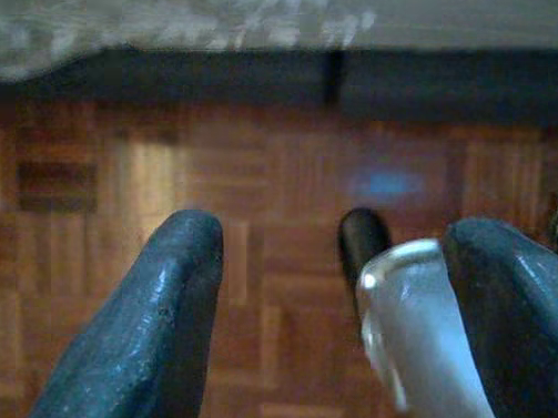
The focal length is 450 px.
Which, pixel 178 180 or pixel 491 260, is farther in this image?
pixel 178 180

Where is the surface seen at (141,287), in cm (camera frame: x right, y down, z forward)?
(-2.1, 1.2, 6.9)

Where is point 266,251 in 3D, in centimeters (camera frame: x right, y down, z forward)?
(-1.9, 6.4, 67.1)

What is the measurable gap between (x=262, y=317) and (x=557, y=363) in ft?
2.11

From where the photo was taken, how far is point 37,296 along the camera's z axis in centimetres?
73.2

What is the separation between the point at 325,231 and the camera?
655 mm

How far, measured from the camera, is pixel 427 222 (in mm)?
635

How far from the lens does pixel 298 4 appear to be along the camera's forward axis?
269mm

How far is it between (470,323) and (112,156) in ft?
2.20

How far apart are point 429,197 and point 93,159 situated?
505mm

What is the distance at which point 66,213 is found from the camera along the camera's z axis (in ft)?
2.32

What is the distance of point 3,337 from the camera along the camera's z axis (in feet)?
2.46

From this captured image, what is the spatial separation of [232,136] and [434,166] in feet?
0.96

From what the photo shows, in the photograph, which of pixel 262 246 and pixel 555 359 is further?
pixel 262 246

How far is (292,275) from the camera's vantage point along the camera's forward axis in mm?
669

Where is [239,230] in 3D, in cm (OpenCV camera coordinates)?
(-6.0, 3.2, 67.4)

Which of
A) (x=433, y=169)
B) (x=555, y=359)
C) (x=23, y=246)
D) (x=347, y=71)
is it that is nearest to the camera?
(x=555, y=359)

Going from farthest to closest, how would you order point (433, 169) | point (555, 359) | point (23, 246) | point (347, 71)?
1. point (23, 246)
2. point (433, 169)
3. point (347, 71)
4. point (555, 359)

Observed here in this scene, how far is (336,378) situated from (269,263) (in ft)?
0.68

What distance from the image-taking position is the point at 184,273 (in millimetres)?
73

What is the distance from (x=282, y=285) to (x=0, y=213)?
1.509 feet

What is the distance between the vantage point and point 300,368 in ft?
2.25

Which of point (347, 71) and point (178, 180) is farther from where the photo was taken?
point (178, 180)
